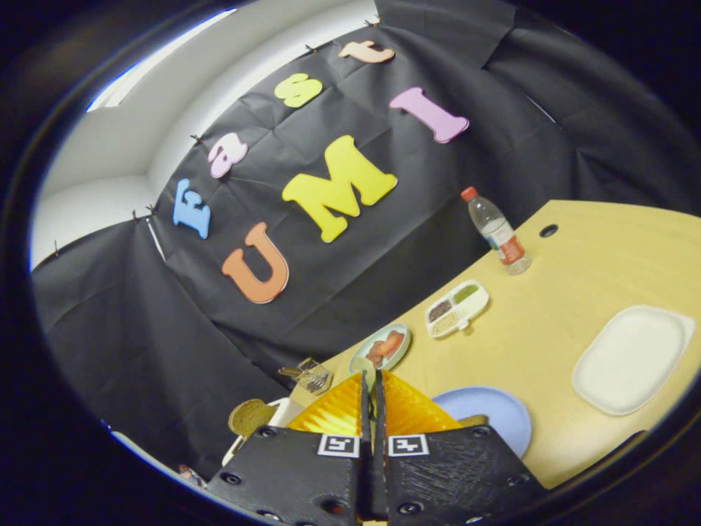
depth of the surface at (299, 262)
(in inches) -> roughly 35.6 inches
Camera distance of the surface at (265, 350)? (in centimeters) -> roughly 97.2 centimeters
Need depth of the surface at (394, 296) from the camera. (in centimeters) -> roughly 85.2 centimeters
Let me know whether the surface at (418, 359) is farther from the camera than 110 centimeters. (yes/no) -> no
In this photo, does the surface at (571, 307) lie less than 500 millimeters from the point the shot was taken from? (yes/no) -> yes
